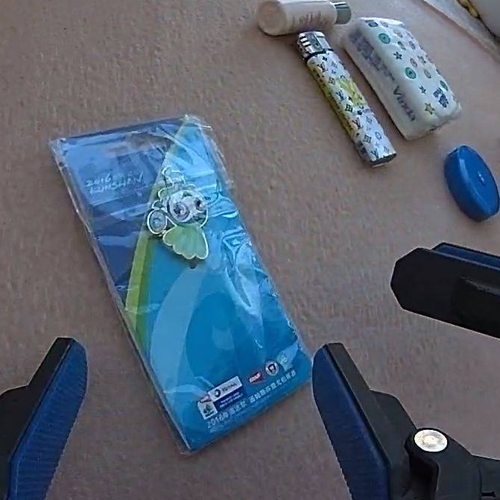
The longest visible dimension of the blue plastic packet is 10.9 centimetres.
The blue plastic packet sits 14.4 centimetres from the camera.
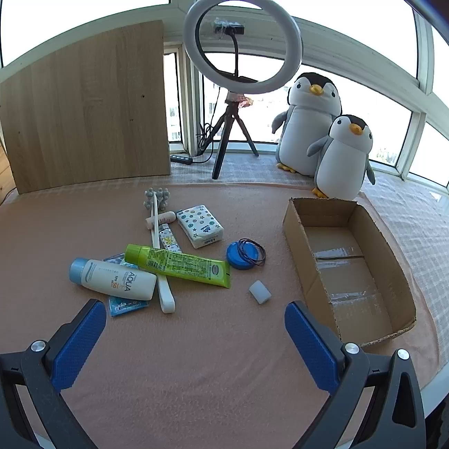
The longest visible dimension of the green tube is 15.3 centimetres.
The white sunscreen bottle sits 27.5 centimetres from the camera.
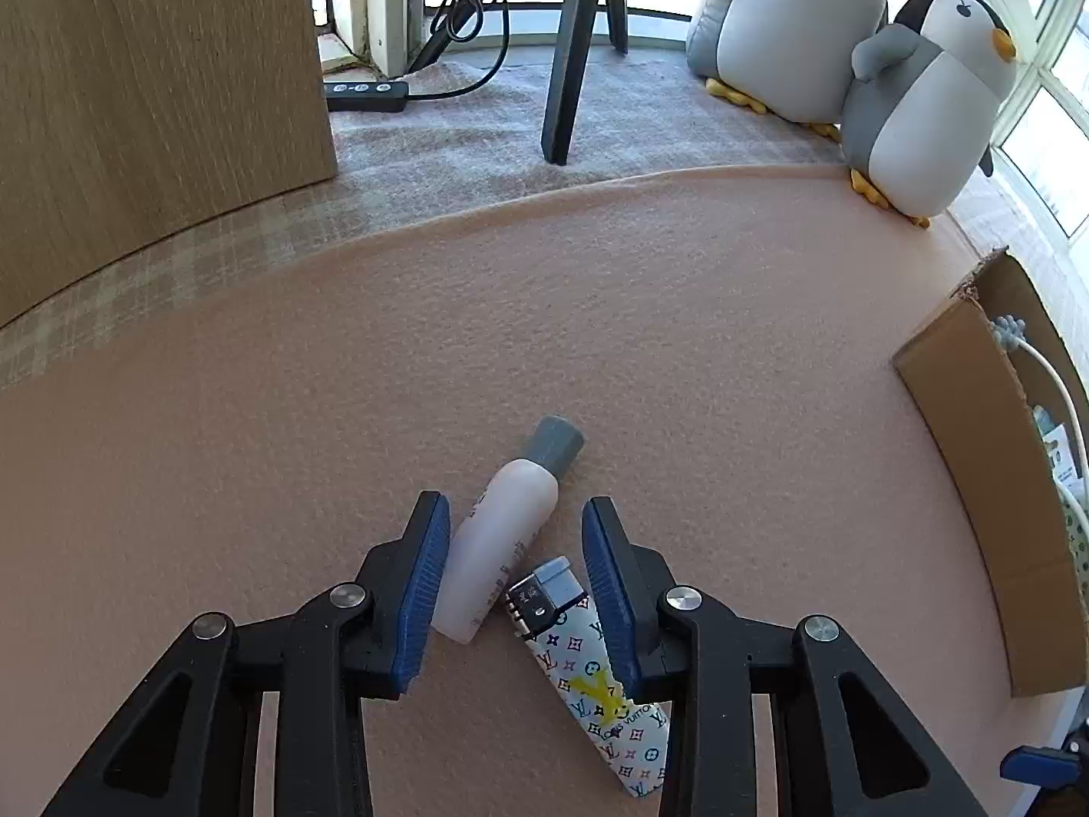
The small white bottle sits 12.0 centimetres from the camera.
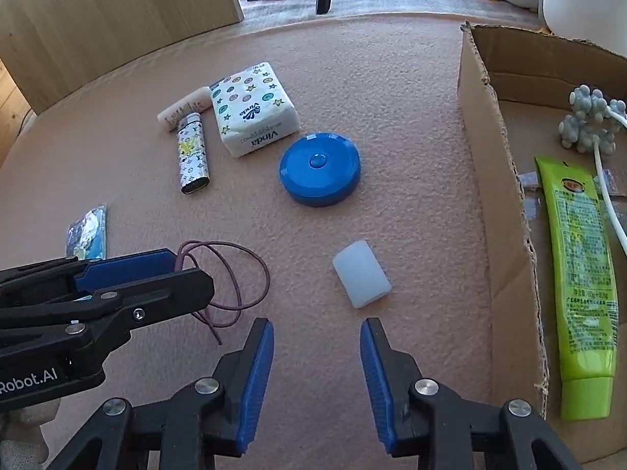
The small translucent white cap @ 358,268 sits 15.9 centimetres from the camera.
